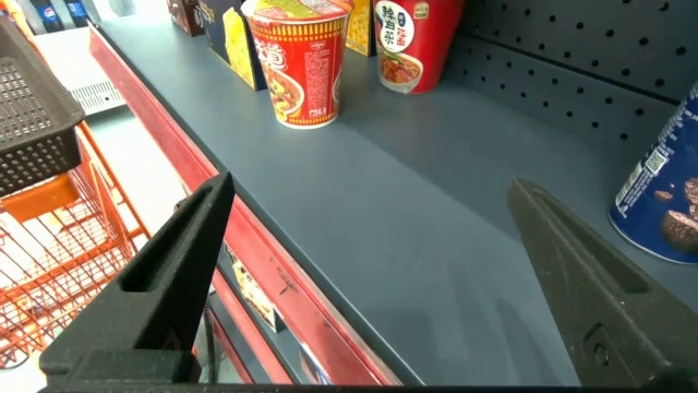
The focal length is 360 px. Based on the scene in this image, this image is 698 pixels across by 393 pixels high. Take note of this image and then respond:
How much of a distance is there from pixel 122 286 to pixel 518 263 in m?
0.238

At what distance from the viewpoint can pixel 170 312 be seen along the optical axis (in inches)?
3.02

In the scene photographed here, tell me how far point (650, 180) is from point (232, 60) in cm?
42.9

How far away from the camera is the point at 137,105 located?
418 millimetres

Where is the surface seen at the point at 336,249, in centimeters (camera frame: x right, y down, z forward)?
(-1.0, 3.8, 25.6)

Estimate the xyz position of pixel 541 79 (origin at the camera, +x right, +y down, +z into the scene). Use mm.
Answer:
(198, -121, 369)

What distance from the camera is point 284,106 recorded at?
1.156 ft

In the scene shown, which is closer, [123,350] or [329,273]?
[123,350]

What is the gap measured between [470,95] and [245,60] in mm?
259

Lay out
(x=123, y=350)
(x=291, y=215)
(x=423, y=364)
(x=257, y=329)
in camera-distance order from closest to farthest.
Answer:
(x=123, y=350), (x=423, y=364), (x=291, y=215), (x=257, y=329)

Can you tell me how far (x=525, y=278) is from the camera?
9.37 inches

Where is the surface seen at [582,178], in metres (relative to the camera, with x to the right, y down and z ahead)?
(0.199, -0.015, 0.306)

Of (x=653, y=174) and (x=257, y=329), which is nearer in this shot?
(x=653, y=174)

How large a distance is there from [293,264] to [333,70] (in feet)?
0.609

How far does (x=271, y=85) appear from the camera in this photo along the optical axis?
0.344m

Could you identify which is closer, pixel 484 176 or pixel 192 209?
pixel 192 209

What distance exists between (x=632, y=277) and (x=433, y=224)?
0.191 meters

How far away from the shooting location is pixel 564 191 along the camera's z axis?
29.5 cm

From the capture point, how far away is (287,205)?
11.28 inches

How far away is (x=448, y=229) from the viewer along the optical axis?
10.56 inches

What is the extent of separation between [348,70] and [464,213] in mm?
264

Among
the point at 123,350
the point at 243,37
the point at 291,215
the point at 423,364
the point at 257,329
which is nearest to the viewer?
the point at 123,350

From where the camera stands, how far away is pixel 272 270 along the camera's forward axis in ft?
0.894
